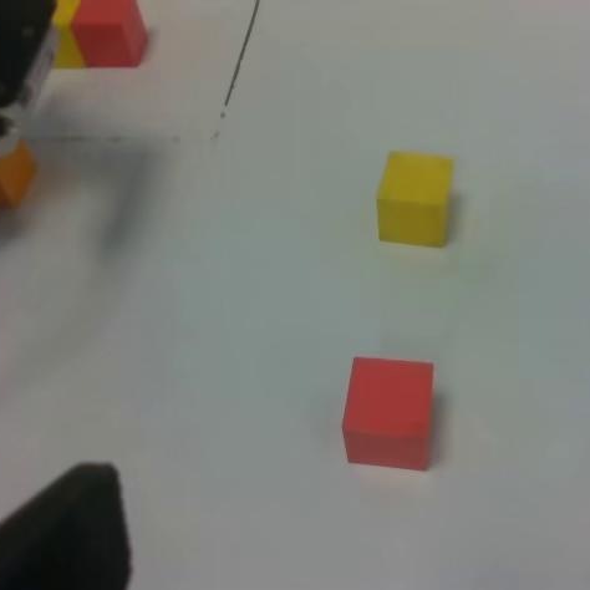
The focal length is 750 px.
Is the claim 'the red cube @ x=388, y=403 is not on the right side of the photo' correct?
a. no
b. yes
a

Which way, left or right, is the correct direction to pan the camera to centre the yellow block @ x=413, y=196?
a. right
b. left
a

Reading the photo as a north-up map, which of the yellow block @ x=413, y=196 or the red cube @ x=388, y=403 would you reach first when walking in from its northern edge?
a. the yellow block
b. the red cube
a

